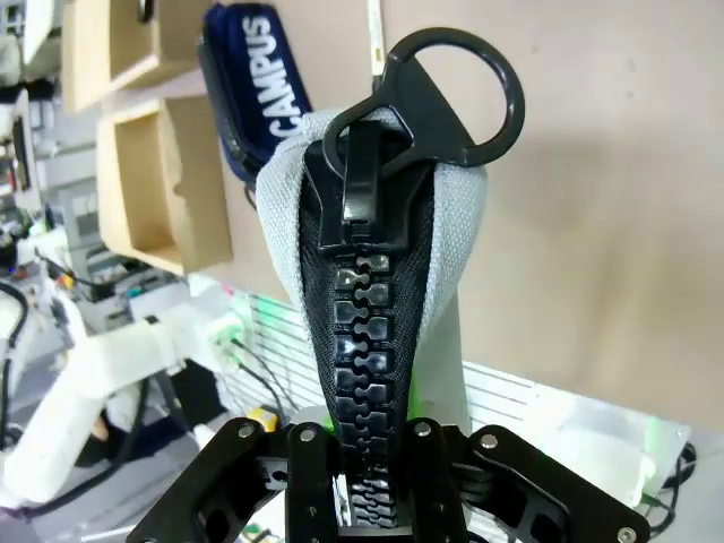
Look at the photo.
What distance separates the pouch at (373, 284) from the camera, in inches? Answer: 3.7 inches
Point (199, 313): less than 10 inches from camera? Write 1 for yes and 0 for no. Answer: 0
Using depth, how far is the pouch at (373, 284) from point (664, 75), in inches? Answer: 11.4 inches
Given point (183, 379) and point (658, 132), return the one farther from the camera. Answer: point (183, 379)
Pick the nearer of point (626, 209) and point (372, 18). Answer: point (626, 209)
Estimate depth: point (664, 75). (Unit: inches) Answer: 8.5 inches
